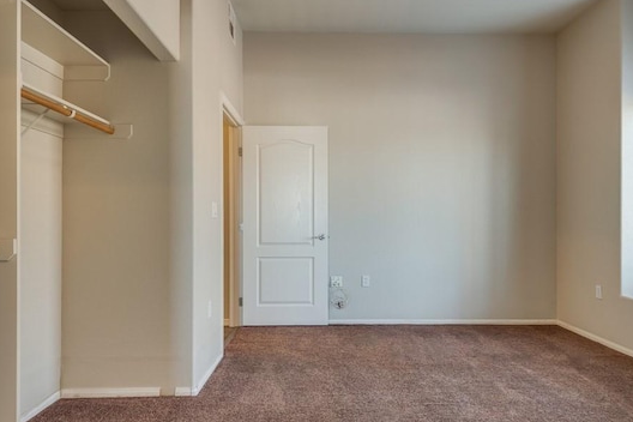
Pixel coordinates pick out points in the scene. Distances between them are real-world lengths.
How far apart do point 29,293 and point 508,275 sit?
13.7ft

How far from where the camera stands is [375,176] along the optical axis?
449 cm

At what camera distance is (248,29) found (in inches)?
174

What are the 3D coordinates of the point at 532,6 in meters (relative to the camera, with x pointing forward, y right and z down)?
(3.93, 1.98, -1.87)

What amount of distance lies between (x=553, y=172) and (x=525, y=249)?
87 cm

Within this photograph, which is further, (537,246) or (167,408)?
(537,246)

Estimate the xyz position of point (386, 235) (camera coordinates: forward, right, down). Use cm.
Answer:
(448, 74, 26)

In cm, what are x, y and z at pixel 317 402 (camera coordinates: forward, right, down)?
(252, 0, 114)

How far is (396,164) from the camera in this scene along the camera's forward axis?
4.49 metres

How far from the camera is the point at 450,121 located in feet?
14.8

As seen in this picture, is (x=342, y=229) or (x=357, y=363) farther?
(x=342, y=229)

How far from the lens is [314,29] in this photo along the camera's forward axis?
4.42 m

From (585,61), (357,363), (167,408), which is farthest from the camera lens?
(585,61)

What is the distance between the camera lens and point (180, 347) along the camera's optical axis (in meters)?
2.64

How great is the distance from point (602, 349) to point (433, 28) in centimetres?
337

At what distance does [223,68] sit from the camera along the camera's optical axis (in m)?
3.52

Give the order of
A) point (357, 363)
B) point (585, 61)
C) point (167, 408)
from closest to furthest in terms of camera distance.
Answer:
point (167, 408)
point (357, 363)
point (585, 61)

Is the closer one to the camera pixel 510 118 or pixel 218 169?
pixel 218 169

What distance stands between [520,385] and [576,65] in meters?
3.16

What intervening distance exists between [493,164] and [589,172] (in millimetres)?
869

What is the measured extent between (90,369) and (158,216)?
1045 millimetres

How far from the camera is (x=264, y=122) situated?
4.48 metres

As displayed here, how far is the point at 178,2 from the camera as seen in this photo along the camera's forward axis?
8.57ft
